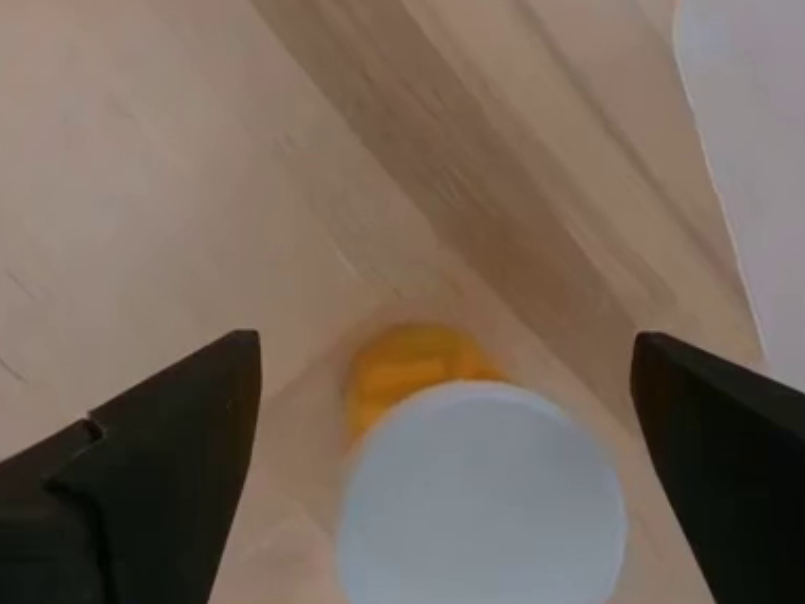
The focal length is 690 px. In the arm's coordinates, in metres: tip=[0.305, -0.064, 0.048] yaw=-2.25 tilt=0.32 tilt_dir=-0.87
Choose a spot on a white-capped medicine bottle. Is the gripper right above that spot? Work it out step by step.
White-capped medicine bottle: at (479, 488)
Going straight down, the gripper lands at: (459, 358)
Offset right in the picture: about 0.002 m
Offset up in the picture: about -0.017 m
Picture right, in the arm's axes = (cos(yaw), sin(yaw)) = (cos(-2.25), sin(-2.25)) = (-0.628, -0.778)
Picture up, in the arm's axes = (-sin(yaw), cos(yaw)) = (0.778, -0.628)
Move = offset right * picture right + offset up * picture up = 0.002 * (-0.628, -0.778) + (-0.017) * (0.778, -0.628) = (-0.014, 0.009) m
New position = tip + move = (0.305, -0.064) + (-0.014, 0.009) = (0.291, -0.055) m
Length of the move = sqrt((-0.014)^2 + 0.009^2) = 0.017 m
Lined up (within 0.02 m)? 0.017 < 0.02, so yes
